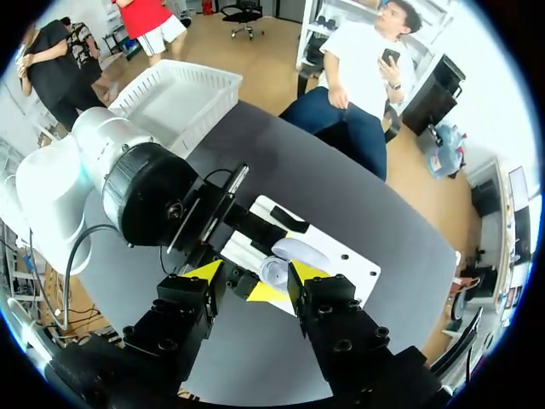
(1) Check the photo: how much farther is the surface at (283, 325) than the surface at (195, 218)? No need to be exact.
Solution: 13 centimeters.
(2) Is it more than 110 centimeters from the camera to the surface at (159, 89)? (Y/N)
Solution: N.
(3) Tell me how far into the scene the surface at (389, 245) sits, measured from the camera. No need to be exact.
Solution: 32 centimeters.
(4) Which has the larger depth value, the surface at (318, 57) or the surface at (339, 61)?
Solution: The surface at (318, 57).
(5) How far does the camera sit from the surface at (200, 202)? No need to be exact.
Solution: 14 centimeters.
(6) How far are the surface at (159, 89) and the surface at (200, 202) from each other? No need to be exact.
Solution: 55 centimeters.
